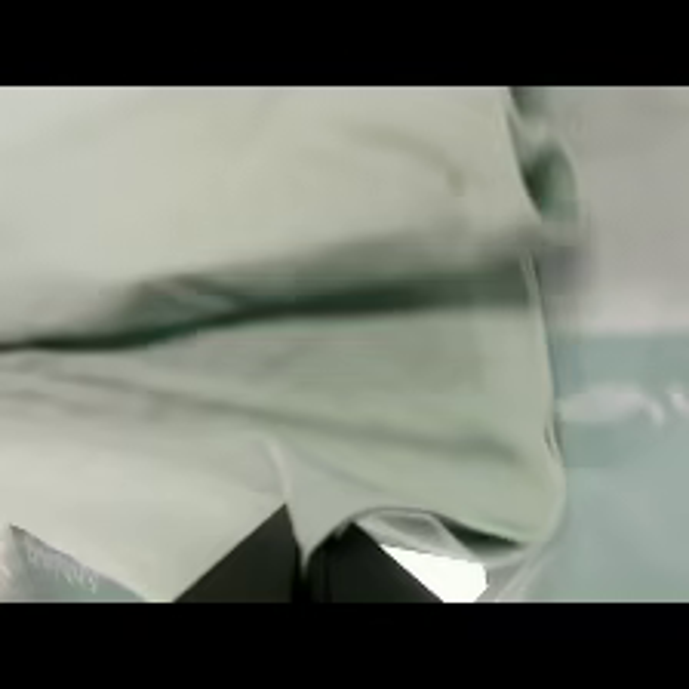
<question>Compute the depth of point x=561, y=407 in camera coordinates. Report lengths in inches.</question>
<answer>About 8.2 in.</answer>
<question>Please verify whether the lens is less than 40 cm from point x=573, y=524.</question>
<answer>Yes.</answer>
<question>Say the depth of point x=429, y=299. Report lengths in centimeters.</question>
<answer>Looks like 22.2 cm.</answer>
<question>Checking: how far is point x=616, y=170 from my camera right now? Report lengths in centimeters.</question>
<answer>It's roughly 17.3 cm from the lens.</answer>
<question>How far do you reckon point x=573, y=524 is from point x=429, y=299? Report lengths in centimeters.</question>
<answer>Around 8.4 cm.</answer>
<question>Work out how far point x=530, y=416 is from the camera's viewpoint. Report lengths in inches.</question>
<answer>Roughly 8.5 in.</answer>
